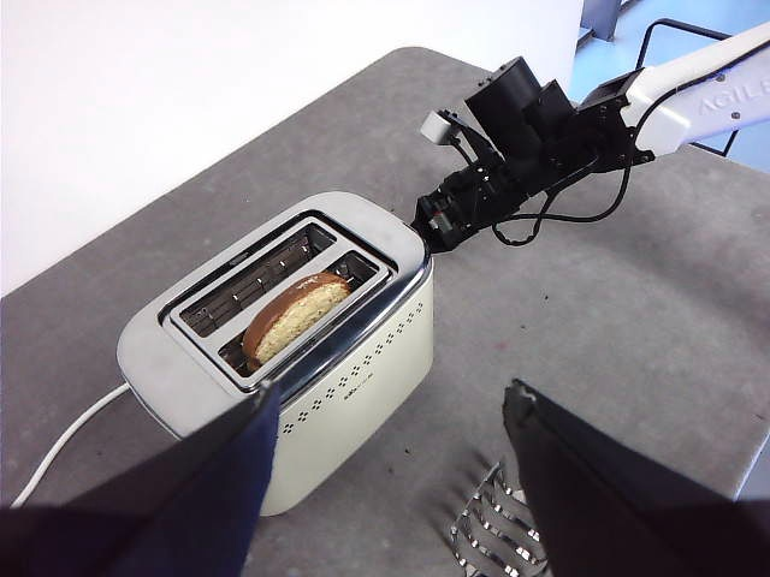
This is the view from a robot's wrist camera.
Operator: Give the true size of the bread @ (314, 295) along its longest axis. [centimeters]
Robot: 9.3 cm
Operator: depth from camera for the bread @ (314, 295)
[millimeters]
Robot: 422 mm
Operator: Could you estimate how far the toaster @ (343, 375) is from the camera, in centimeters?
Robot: 41.6 cm
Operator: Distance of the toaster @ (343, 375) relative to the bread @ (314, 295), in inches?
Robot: 2.6 in
